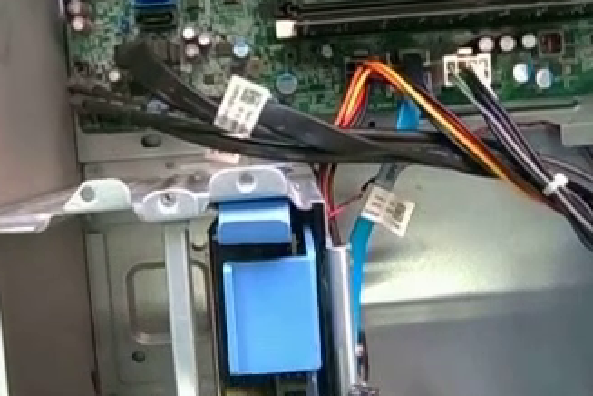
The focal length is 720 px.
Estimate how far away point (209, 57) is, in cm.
30.1
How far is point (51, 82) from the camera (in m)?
0.279
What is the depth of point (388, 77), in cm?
26.6
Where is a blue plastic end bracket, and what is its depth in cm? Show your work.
Location: (271, 293)
Edges: (269, 260), (275, 373)
Size in the image = sqrt((275 - 269)^2 + (373 - 260)^2) = 113 px
Actual size: about 2.6 cm
Depth = focal length * actual size / size in the image = 720 * 2.6 / 113 = 16.6 cm
